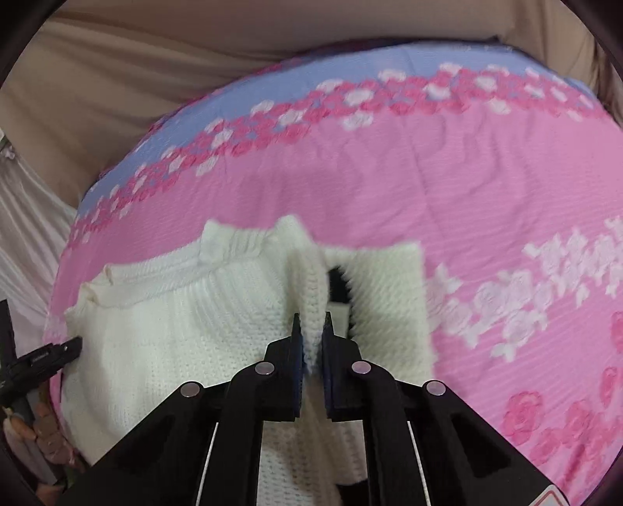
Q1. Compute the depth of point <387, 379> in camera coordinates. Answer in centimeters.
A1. 7.0 centimeters.

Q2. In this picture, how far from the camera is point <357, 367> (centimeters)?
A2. 7.7 centimeters.

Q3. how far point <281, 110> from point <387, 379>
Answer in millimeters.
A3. 333 millimeters.

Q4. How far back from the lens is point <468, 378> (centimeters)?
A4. 11.4 centimeters.

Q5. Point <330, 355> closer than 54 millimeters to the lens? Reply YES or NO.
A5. NO.

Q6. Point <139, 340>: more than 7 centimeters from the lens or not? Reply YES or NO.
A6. YES.

